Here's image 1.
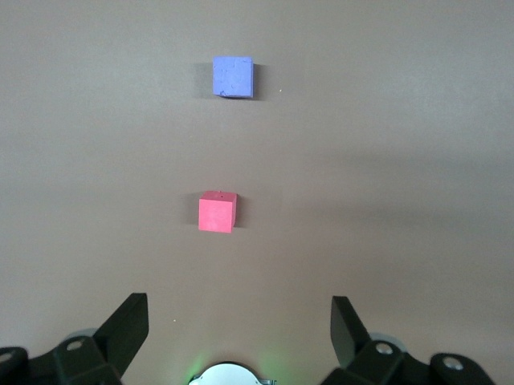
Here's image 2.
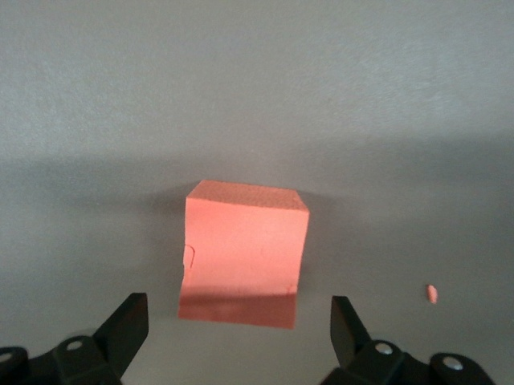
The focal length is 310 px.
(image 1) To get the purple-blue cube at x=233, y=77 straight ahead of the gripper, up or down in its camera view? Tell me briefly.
I'd say up.

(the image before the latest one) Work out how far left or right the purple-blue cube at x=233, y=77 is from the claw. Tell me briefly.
For the purple-blue cube at x=233, y=77: 3.2cm left.

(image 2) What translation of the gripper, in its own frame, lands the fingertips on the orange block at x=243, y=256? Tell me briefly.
0.3cm right, 3.3cm up and 0.7cm back in the hand's frame.

